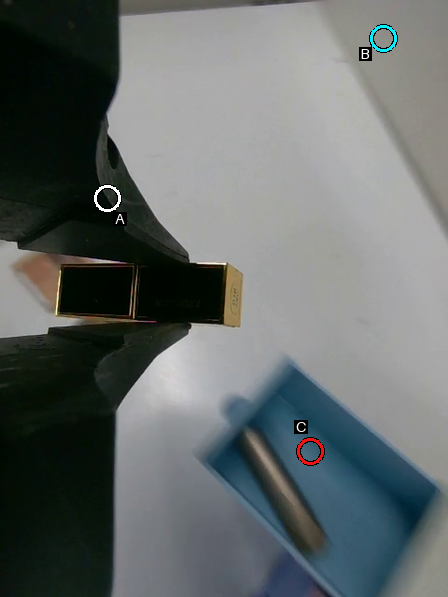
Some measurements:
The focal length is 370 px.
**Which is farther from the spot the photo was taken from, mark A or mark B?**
mark B

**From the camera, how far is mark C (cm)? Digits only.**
23.6

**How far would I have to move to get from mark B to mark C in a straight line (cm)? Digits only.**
56.9

